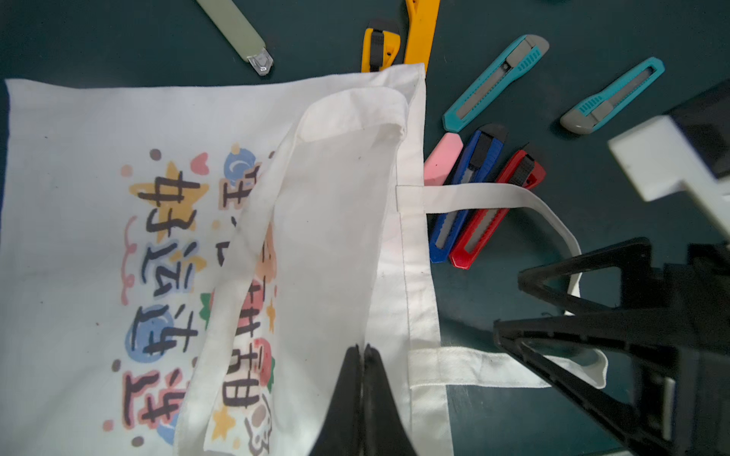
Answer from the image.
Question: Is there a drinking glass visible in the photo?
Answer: No, there is not.

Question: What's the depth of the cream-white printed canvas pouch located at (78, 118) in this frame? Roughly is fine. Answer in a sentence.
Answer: The distance between the lens and the cream-white printed canvas pouch located at (78, 118) is 24 cm.

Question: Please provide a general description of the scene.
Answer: A white fabric bag with handles, printed with Chinese characters and colourful drawings, lies flat. Several utility knives in various colours, including teal, blue, red and yellow, are placed around it. Black gripper parts extend into the view from the bottom and the right.

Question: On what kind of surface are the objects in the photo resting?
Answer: A dark, greenish flat surface.

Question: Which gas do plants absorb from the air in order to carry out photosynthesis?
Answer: Plants absorb carbon dioxide for photosynthesis.

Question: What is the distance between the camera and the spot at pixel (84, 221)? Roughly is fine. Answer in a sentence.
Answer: From the lens, the spot at pixel (84, 221) is about 23 cm away.

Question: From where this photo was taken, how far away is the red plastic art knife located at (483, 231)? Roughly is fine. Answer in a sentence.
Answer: The red plastic art knife located at (483, 231) lies at roughly 26 cm from the camera.

